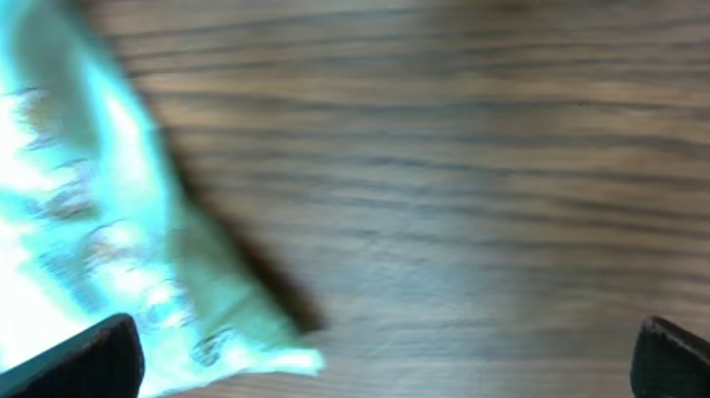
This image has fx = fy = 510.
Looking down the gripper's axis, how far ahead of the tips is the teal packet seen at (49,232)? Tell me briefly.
Around 28 mm forward.

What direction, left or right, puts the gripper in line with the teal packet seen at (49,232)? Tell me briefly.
Left, that's it.

